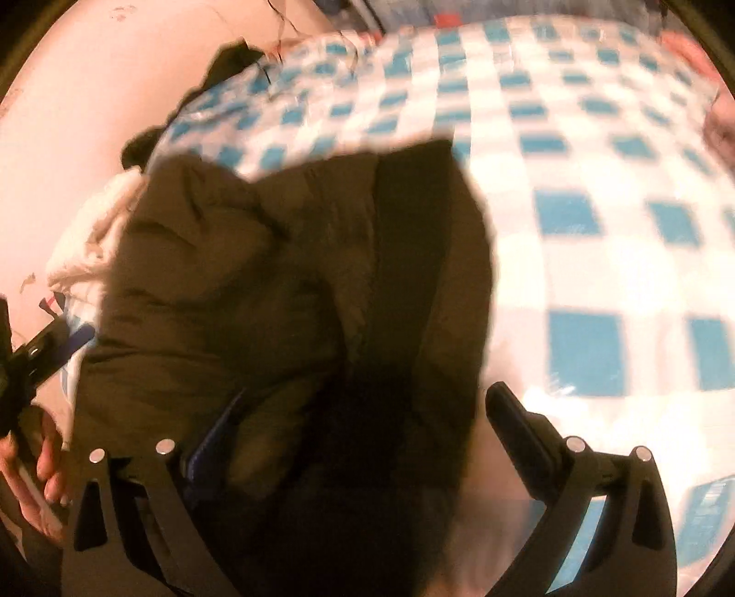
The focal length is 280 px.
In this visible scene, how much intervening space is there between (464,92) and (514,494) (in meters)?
0.525

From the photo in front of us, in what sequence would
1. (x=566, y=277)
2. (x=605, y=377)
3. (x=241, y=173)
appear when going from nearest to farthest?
(x=605, y=377)
(x=566, y=277)
(x=241, y=173)

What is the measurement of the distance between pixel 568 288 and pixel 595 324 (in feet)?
0.106

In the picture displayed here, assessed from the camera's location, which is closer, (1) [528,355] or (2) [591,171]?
(1) [528,355]

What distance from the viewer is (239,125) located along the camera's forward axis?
0.495m

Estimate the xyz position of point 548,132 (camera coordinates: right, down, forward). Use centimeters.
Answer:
(21.5, -20.9, 23.6)

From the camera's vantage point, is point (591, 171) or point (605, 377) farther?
point (591, 171)

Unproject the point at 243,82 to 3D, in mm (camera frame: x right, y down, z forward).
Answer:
(-310, -560, 482)

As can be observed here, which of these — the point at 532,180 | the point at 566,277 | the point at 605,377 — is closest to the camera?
the point at 605,377

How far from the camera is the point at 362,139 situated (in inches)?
15.24

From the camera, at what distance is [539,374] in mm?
138

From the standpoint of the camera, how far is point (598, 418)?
0.353ft

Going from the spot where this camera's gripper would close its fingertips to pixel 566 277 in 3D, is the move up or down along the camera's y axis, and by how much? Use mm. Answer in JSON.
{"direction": "up", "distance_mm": 57}

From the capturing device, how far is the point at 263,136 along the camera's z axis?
49.6 cm

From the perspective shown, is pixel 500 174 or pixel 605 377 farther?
pixel 500 174

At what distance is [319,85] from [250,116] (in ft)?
0.592

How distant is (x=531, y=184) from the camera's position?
0.690 feet

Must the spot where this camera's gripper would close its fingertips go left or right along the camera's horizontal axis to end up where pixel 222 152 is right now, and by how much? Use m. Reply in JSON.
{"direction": "left", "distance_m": 0.313}

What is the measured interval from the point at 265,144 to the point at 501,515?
2.147 ft

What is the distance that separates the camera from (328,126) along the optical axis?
463mm

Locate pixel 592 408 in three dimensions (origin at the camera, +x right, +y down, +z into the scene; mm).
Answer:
(124, 56, 112)

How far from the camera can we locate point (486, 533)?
10.2cm

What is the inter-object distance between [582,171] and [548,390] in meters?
0.216

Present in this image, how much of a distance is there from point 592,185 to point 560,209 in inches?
2.13

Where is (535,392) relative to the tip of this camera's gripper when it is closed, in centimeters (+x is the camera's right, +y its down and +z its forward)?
(9.3, 1.1, 0.4)

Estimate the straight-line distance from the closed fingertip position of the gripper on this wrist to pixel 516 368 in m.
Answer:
0.087

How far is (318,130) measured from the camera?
1.535ft
